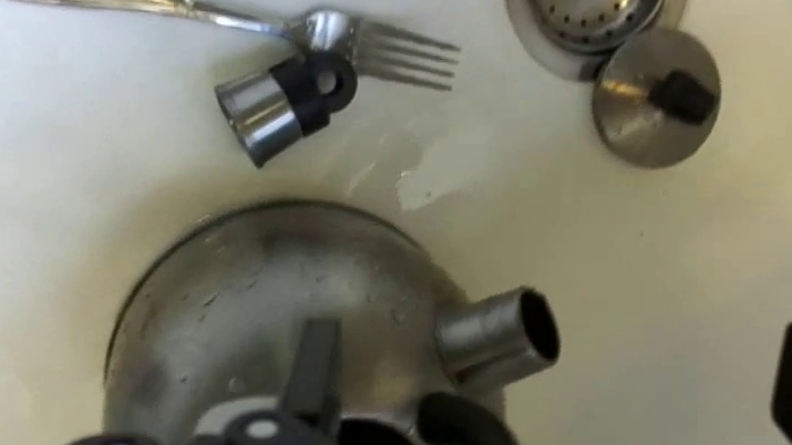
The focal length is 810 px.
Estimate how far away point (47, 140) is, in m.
0.369
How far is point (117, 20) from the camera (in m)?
0.364
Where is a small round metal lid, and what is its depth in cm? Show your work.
Pixel: (658, 81)
Edge pixels: (626, 161), (689, 35)
Apparent size = sqrt((689 - 626)**2 + (161 - 35)**2) = 141 px
Physical size ~ 7.5 cm
Depth = focal length * physical size / apparent size = 810 * 7.5 / 141 = 43.1 cm
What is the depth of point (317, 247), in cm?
34.9
